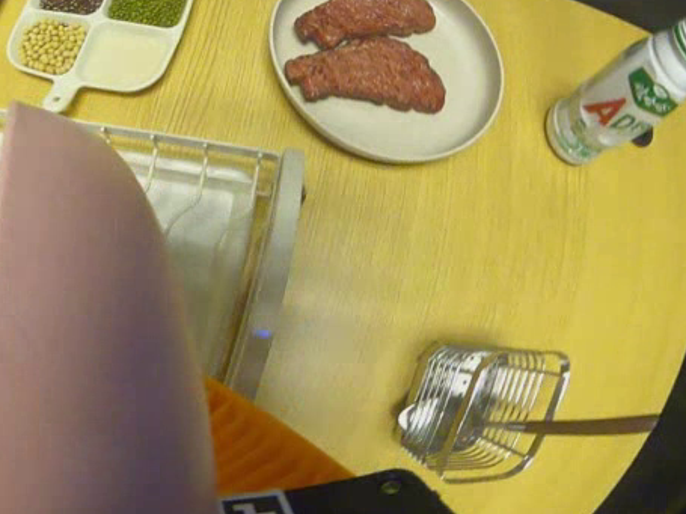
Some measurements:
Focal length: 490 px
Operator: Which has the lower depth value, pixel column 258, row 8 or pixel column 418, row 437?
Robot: Pixel column 418, row 437.
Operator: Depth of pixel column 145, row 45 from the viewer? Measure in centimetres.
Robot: 36.5 centimetres.
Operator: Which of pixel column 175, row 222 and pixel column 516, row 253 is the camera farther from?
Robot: Pixel column 516, row 253.
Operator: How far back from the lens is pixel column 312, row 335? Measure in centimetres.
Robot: 36.7 centimetres.
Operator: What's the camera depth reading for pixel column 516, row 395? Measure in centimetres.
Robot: 32.0 centimetres.
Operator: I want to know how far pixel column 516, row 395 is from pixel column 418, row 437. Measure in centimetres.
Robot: 7.5 centimetres.
